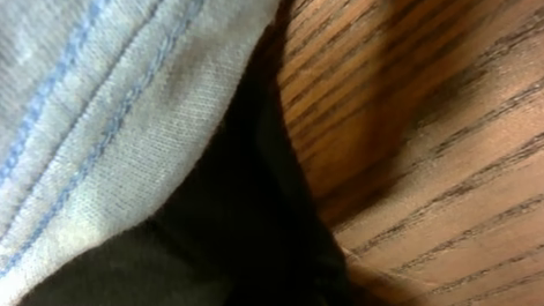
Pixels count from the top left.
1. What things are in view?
Light grey fabric, black fabric, wood-grain surface
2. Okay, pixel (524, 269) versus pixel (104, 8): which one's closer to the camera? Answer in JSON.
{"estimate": "pixel (104, 8)"}
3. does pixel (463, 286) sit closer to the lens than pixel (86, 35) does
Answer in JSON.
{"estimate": false}
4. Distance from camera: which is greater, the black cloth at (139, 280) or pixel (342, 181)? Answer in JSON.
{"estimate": "black cloth at (139, 280)"}
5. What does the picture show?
A blurry close-up of light grey fabric with blue stitching and black fabric against a brown wood-grain surface.
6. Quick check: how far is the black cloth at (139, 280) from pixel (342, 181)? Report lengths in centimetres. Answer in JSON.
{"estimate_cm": 6.7}
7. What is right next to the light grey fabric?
Black fabric
